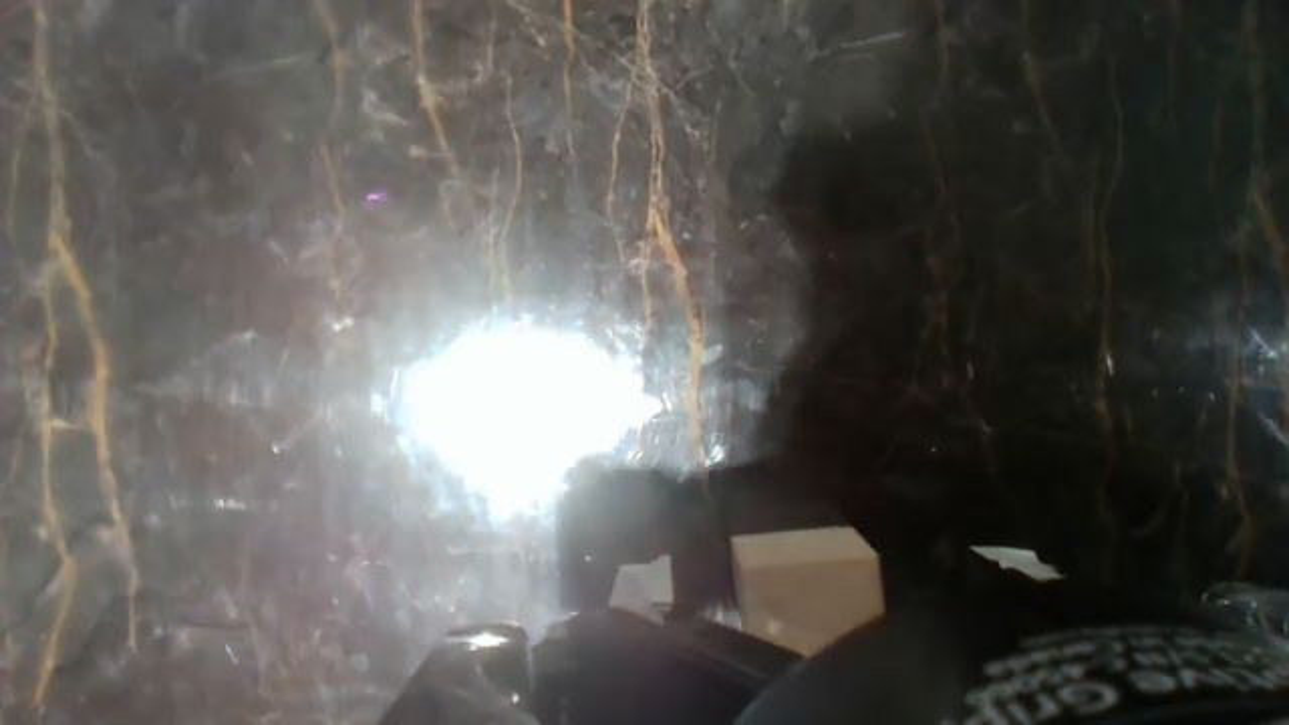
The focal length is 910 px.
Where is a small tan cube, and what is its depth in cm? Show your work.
Location: (808, 572)
Endpoints: (739, 598), (881, 584)
Span in pixels = √((881 - 739)² + (598 - 584)²) = 143 px
Real span ≈ 3.1 cm
Depth = focal length × real span / span in pixels = 910 × 3.1 / 143 = 19.7 cm
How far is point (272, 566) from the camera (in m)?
0.23
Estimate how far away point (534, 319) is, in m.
0.23
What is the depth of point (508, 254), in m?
0.23
